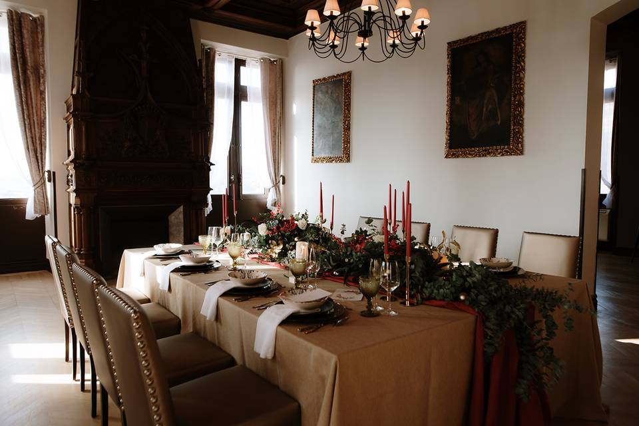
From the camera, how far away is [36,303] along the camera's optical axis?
4.52m

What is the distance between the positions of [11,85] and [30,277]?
7.61ft

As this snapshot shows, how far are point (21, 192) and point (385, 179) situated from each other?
4.55 m

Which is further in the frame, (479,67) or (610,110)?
(610,110)

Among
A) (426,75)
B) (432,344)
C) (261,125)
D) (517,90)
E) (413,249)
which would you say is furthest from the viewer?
(261,125)

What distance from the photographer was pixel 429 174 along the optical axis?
5.09 meters

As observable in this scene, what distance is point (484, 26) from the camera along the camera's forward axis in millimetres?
4539

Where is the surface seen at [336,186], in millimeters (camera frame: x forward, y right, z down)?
(6410, 237, -367)

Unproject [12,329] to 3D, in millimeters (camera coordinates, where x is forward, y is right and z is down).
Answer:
(3791, -2534, 964)

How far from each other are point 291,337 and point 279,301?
372 mm

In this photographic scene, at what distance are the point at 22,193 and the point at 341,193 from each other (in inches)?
160

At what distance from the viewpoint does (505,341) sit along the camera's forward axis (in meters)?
1.79

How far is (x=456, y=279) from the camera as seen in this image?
6.31 ft

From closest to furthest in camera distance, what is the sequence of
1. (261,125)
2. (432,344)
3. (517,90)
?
1. (432,344)
2. (517,90)
3. (261,125)

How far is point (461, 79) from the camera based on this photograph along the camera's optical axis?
4723mm

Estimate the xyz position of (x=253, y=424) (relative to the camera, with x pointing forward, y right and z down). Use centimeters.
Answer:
(151, -22, 69)

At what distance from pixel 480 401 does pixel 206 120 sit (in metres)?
4.99

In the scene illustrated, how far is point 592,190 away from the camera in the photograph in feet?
13.3

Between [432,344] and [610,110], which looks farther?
[610,110]

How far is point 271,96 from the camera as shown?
7.21m

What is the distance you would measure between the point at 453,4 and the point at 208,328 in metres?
4.23

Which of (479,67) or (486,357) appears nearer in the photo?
(486,357)

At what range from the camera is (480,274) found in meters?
1.90
